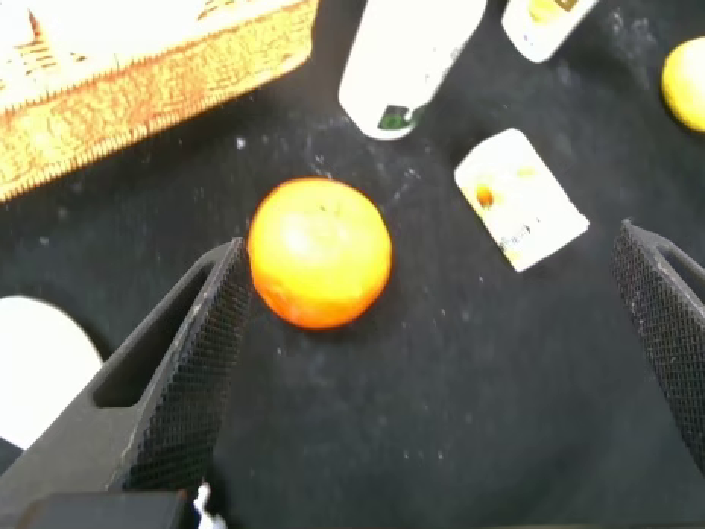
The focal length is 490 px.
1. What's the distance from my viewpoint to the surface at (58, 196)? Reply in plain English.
That's 27.1 centimeters.
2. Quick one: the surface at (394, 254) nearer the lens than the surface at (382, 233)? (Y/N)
N
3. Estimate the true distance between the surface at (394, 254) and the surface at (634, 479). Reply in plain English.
20.7 centimeters
